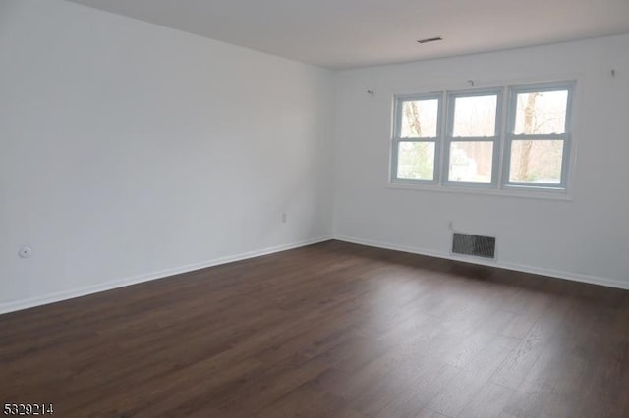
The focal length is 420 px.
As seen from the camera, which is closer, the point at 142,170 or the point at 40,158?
the point at 40,158

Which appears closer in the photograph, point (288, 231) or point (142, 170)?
point (142, 170)

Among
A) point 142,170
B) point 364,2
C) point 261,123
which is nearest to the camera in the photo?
point 364,2

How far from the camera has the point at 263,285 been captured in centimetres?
403

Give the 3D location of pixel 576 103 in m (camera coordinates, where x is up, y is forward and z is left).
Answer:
(1.08, 4.23, -2.67)

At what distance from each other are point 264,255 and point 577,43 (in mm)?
4086

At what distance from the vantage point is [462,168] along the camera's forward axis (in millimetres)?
5133

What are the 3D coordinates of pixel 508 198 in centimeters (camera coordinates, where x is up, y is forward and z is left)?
(12, 471, -220)

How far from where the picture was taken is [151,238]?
4.05 metres

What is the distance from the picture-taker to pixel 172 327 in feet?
9.89

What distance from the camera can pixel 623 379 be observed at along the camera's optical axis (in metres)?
2.43

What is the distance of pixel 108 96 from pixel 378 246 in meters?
3.78

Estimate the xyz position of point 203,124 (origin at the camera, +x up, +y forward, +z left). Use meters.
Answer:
(0.90, 4.38, 1.17)

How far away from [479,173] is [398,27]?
211cm

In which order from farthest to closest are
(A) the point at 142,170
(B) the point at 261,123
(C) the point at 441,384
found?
(B) the point at 261,123 > (A) the point at 142,170 > (C) the point at 441,384

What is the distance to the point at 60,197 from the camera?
3.40 meters

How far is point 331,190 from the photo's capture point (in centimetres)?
620

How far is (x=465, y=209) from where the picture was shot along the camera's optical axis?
5035 millimetres

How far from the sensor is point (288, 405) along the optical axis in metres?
2.10

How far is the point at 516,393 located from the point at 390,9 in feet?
9.28

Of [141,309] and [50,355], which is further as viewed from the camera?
[141,309]

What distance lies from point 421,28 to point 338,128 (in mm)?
2422

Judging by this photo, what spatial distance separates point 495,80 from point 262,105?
269cm
